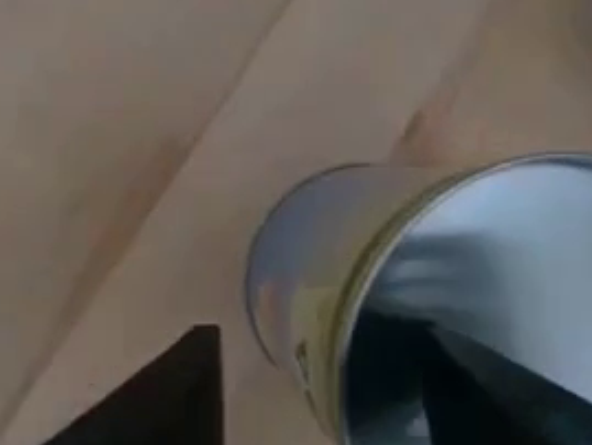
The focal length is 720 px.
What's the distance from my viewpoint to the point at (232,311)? About 19.3 cm.
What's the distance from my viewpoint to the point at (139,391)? About 7.9 cm.
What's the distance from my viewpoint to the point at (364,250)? About 10.2 cm.
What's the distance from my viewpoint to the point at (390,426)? About 10.8 cm.
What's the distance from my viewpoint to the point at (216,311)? About 19.2 cm.
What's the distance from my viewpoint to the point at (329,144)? About 19.6 cm.
